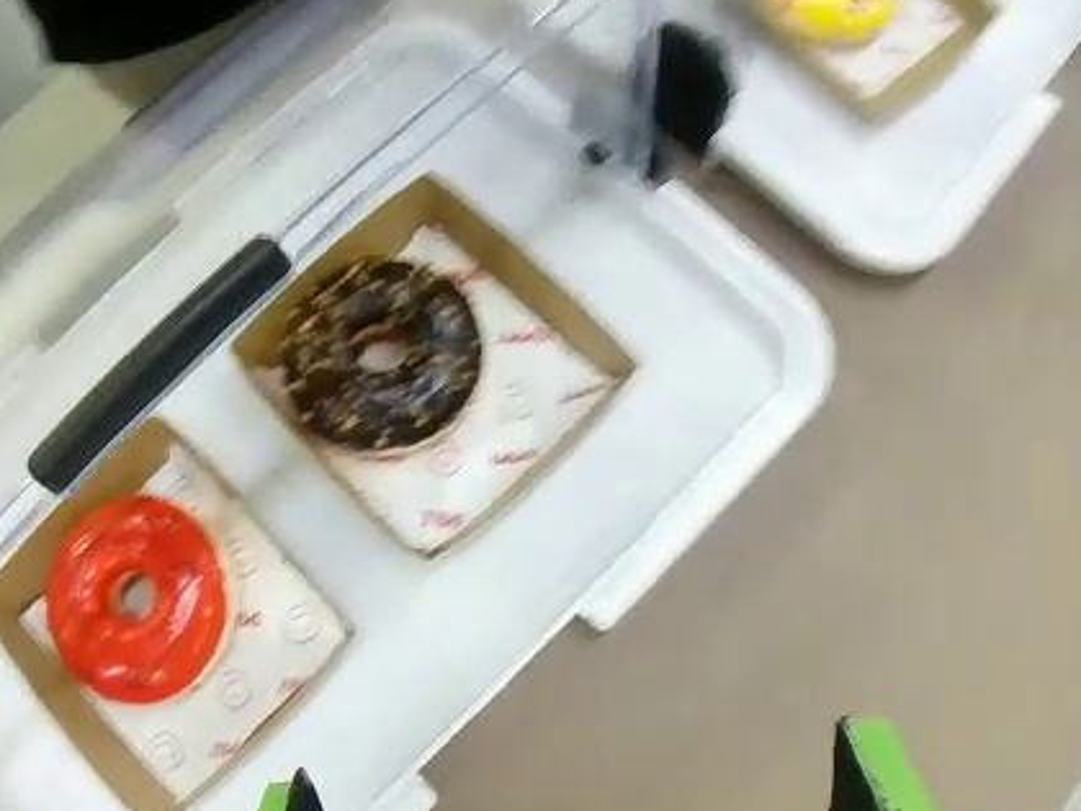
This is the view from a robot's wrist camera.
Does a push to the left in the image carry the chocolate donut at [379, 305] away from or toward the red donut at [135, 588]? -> toward
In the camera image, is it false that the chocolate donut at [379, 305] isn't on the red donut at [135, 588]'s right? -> yes
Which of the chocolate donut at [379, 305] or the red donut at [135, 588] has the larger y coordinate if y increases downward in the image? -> the red donut
